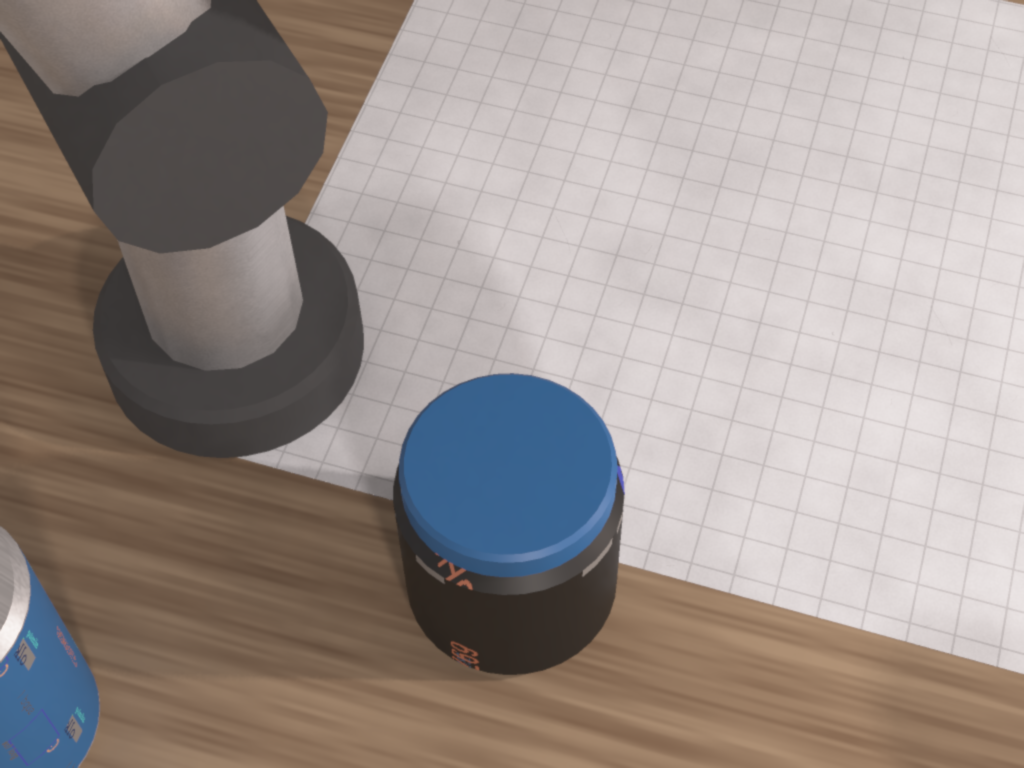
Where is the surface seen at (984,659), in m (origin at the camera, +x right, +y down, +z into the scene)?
(0.183, 0.107, 0.632)

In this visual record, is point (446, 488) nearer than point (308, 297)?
Yes

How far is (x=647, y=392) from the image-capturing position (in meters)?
0.701

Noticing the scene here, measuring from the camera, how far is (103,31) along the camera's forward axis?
0.501 metres

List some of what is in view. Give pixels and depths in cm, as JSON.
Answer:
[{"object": "jar", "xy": [509, 522], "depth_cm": 55.9}]

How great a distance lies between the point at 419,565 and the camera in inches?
22.81

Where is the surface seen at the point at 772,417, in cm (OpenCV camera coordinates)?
(11.1, 1.4, 69.3)

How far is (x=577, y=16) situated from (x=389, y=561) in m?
0.318

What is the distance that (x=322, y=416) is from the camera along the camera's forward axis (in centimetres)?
68.8

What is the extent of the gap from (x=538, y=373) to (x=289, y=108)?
0.662 feet

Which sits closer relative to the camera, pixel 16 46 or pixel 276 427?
pixel 16 46

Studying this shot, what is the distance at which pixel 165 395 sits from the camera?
26.07 inches

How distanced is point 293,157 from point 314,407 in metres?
0.142

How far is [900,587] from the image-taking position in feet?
2.130

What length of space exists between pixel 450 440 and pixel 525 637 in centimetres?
8.0

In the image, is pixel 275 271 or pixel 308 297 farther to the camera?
pixel 308 297

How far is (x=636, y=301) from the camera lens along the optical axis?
728 millimetres

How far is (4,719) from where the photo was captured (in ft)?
1.791
